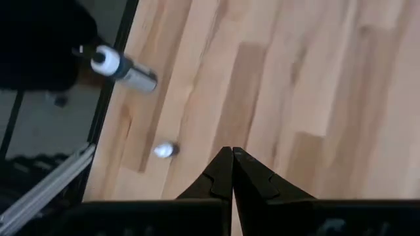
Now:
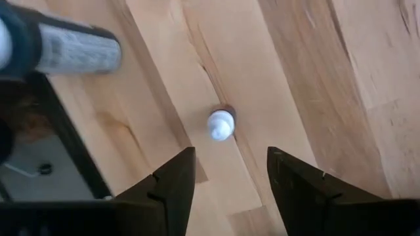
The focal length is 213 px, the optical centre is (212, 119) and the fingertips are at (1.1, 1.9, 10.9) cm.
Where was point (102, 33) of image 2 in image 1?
[152, 77]
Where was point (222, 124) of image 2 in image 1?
[164, 148]
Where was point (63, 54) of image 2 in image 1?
[130, 79]
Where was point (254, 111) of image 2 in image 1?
[187, 156]
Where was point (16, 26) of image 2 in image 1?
[122, 65]
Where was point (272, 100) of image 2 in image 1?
[198, 157]
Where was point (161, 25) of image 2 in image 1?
[178, 91]
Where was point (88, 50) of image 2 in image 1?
[140, 81]
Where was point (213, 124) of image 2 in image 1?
[160, 146]
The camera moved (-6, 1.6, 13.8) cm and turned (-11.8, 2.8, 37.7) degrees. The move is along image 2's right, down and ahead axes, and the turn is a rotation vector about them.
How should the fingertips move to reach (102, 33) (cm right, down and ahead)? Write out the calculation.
Same point in image 1: (152, 77)
Lens distortion: small
Corrected for the turn = (152, 77) rotated by (11.8, -2.8, -37.7) degrees = (110, 84)
Disparity in y = 84 - 33 = 51 px
Pixels from centre = 84 - 119 = -35 px
Depth = (focal length * move down - pixels from centre * move ahead) / disparity = (213 * 1.6 - (-35) * 13.8) / 51 = (340.8 - (-483)) / 51 = 823.8 / 51 = 16.2 cm
Right of the camera = (x - centre x) * depth / focal length = (102 - 212) * 16.2 / 213 = -8.4 cm
Down from the camera = (y - centre y) * depth / focal length = (33 - 119) * 16.2 / 213 = -6.5 cm
Offset = (right, down, depth) - fingertips = (-8.4, -6.5, 16.2) - (1.1, 1.9, 10.9) = (-9.5, -8.4, 5.3) cm
Would closing now pinch that exact spot? no
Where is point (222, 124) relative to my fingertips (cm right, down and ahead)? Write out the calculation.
Same point in image 1: (164, 148)
Lens distortion: small
Corrected for the turn = (164, 148) rotated by (11.8, -2.8, -37.7) degrees = (169, 133)
Disparity in x = 169 - 222 = -53 px
Pixels from centre = 169 - 212 = -43 px
Depth = (focal length * move right - pixels from centre * move ahead) / disparity = (213 * (-6) - (-43) * 13.8) / (-53) = (-1278 - (-593.4)) / (-53) = -684.6 / (-53) = 12.9 cm
Right of the camera = (x - centre x) * depth / focal length = (222 - 212) * 12.9 / 213 = 0.6 cm
Down from the camera = (y - centre y) * depth / focal length = (124 - 119) * 12.9 / 213 = 0.3 cm
Offset = (right, down, depth) - fingertips = (0.6, 0.3, 12.9) - (1.1, 1.9, 10.9) = (-0.5, -1.6, 2.0) cm
Would closing now pinch that exact spot? no
